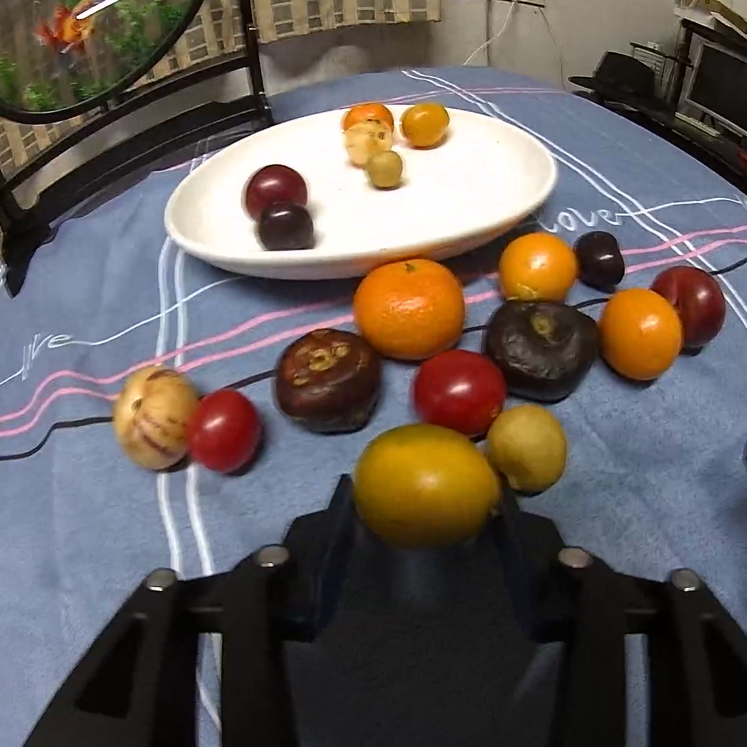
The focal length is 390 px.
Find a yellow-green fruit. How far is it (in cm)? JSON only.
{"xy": [426, 489], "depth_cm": 9.5}
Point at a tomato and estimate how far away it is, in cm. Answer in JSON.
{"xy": [458, 390], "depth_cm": 12.2}
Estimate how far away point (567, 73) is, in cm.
91.5
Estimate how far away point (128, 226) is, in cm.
23.9
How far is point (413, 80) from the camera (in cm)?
40.6
